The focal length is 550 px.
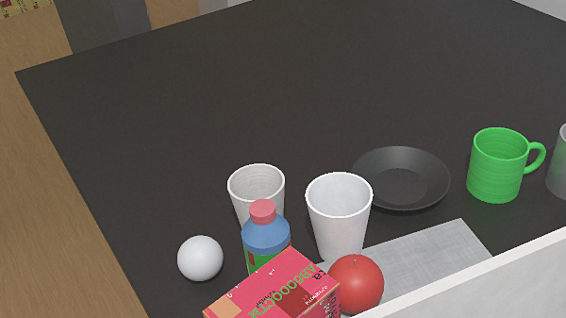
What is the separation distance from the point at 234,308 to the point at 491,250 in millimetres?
387

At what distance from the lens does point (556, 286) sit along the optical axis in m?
0.54

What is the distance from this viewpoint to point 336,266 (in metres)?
0.63

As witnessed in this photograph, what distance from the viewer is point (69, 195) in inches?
72.27

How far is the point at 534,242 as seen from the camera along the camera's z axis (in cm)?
48.5

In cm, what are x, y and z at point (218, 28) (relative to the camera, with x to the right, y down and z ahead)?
(-14.6, -29.8, 127.0)

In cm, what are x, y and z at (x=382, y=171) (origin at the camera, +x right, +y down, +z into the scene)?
(15.4, 1.9, 83.5)

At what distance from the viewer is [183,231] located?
777 mm

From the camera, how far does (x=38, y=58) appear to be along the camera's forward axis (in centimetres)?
259.9

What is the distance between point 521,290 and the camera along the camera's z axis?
51.1 cm

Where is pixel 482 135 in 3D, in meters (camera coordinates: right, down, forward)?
(0.290, -0.034, 0.774)

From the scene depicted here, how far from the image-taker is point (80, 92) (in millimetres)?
1091

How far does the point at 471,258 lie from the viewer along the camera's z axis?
691mm
